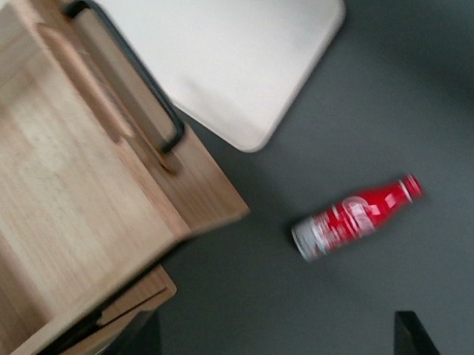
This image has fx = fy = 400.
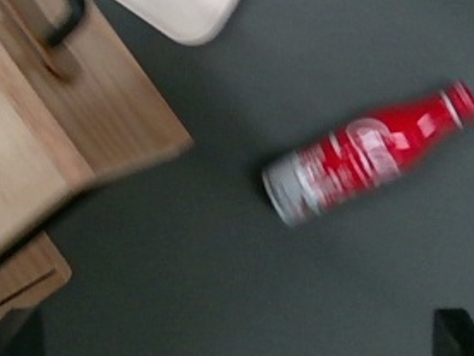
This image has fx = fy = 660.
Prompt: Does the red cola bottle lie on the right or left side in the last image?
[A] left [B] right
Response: B

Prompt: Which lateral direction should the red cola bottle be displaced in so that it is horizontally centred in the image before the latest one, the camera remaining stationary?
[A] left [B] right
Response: A

